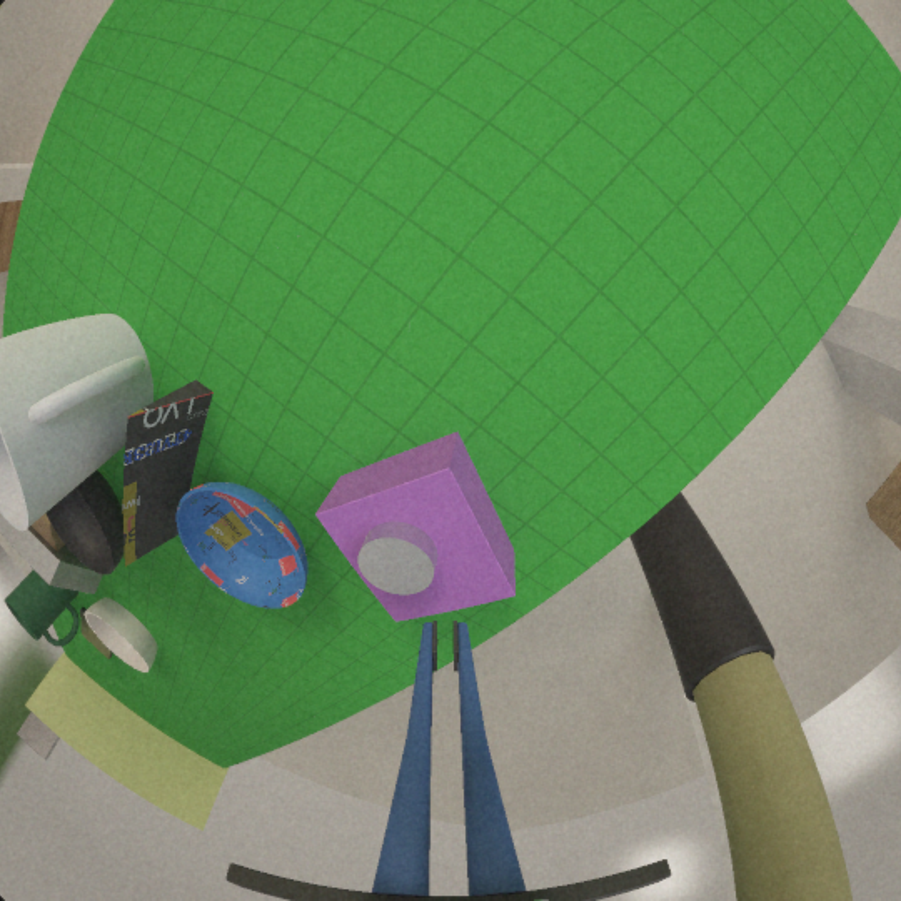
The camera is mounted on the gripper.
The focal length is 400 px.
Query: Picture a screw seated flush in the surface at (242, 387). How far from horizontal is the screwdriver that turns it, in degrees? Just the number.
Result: 90
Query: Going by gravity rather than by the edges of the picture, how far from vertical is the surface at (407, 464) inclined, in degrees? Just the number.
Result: 0
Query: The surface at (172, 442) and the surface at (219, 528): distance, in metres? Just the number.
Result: 0.071
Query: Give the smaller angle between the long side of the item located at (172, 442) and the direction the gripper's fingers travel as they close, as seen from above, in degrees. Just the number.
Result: 58
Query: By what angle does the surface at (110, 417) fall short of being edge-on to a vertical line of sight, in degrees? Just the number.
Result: 4
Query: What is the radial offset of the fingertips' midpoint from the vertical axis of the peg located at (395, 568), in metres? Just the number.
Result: 0.026
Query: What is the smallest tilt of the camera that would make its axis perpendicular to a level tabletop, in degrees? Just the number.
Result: 27
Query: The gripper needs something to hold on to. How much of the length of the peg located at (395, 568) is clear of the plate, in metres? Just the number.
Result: 0.012
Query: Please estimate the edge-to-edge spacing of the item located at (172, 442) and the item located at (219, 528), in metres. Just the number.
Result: 0.017
